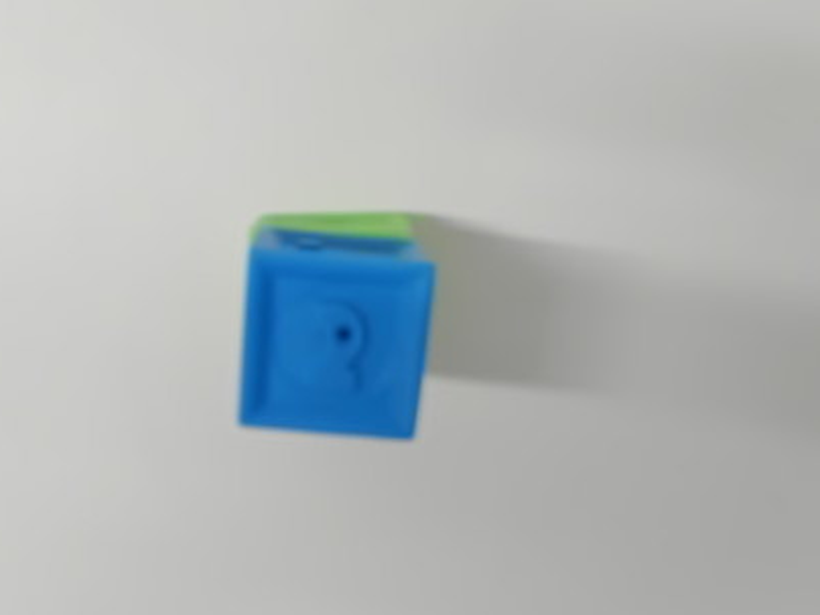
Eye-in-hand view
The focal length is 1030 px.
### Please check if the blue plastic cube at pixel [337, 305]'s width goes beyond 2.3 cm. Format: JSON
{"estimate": true}

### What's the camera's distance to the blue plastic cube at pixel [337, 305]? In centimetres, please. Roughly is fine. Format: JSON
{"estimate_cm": 29}

